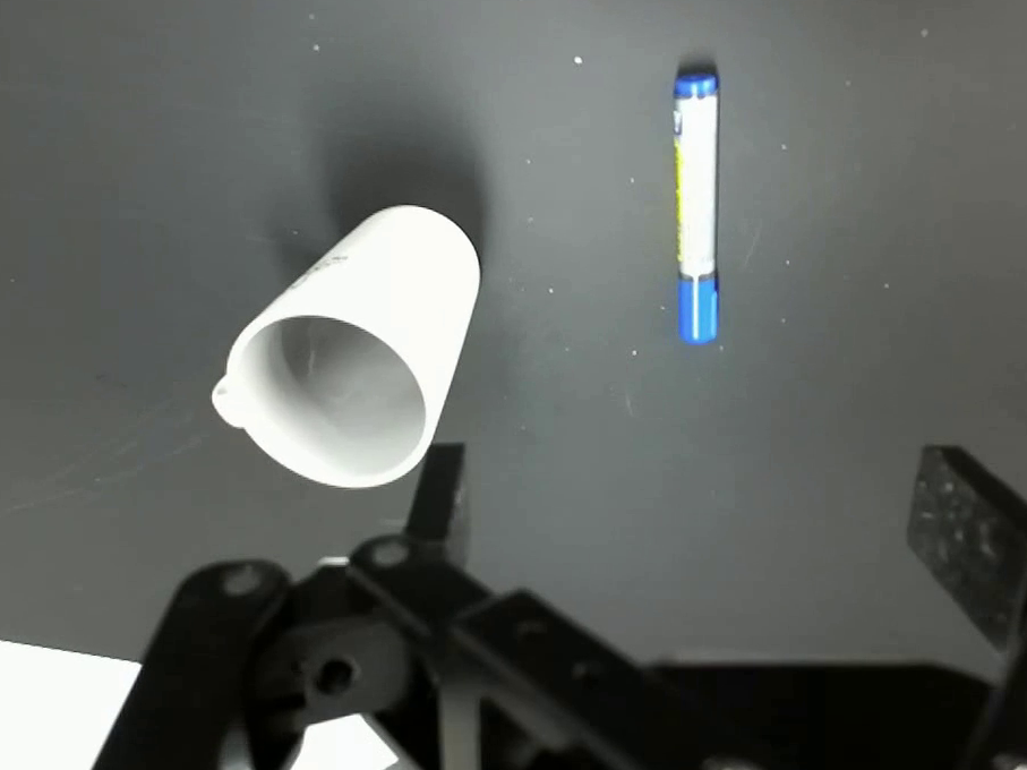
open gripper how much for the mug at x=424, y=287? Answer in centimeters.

I'd put it at 7.7 cm.

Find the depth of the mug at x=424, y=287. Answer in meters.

Roughly 0.352 m.

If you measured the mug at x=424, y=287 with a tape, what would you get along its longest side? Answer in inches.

That's around 5.6 in.

